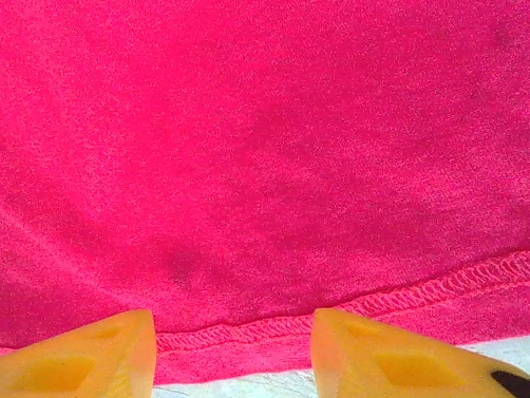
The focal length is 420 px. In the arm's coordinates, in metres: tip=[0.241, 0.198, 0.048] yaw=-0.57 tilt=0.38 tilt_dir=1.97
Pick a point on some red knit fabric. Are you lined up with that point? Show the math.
Red knit fabric: pixel (233, 126)
Going straight down, the gripper lands at: (271, 258)
Gap right in the picture ≈ -0.012 m
Gap up in the picture ≈ 0.041 m
Picture right, in the arm's axes = (cos(yaw), sin(yaw)) = (cos(-0.57), sin(-0.57)) = (0.842, -0.540)
Picture up, in the arm's axes = (-sin(yaw), cos(yaw)) = (0.540, 0.842)
Move = gap right × picture right + gap up × picture up = -0.012 × (0.842, -0.540) + 0.041 × (0.540, 0.842) = (0.012, 0.041) m
Target = tip + move = (0.241, 0.198) + (0.012, 0.041) = (0.253, 0.239) m
Length of the move = √(0.012² + 0.041²) = 0.043 m
Lined up (within 0.02 m)? 0.043 ≥ 0.02, so no
